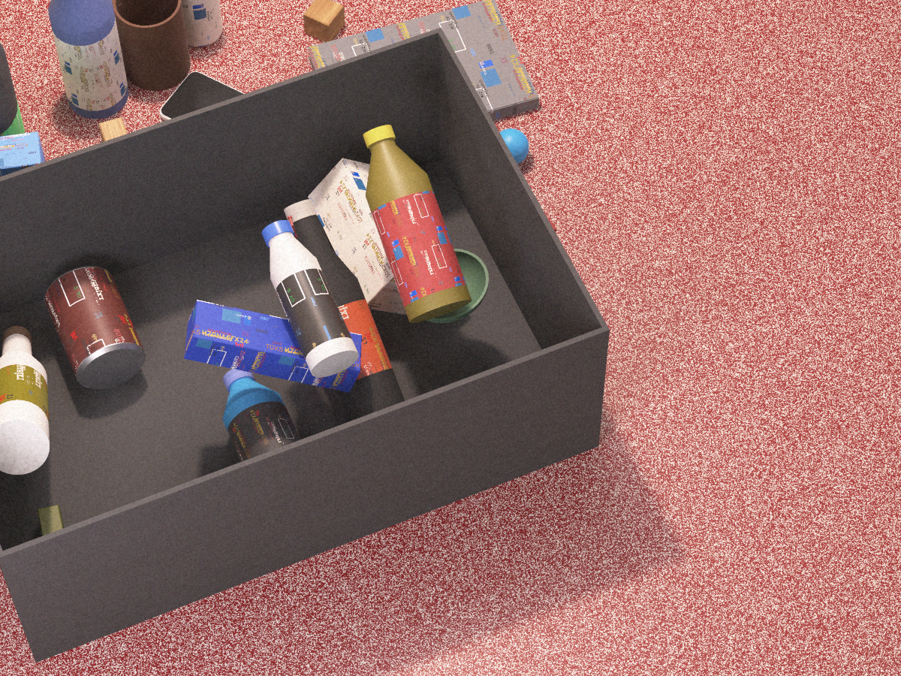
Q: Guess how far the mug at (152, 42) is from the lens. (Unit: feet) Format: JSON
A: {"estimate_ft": 8.6}
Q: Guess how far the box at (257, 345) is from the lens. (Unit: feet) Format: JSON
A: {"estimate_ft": 7.7}
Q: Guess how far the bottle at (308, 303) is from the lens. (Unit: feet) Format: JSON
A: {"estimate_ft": 7.6}
